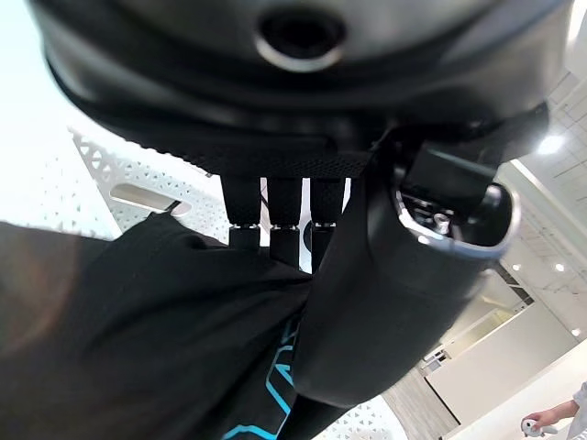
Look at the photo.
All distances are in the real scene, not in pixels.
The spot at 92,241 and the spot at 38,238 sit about 1.2 in from each other.
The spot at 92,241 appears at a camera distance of 5.6 in.
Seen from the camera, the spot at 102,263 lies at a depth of 5.1 in.
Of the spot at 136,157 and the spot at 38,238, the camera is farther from the spot at 136,157.
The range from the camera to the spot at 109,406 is 4.3 in.
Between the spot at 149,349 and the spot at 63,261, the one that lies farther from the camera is the spot at 63,261.
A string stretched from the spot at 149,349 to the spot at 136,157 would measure 7.7 in.
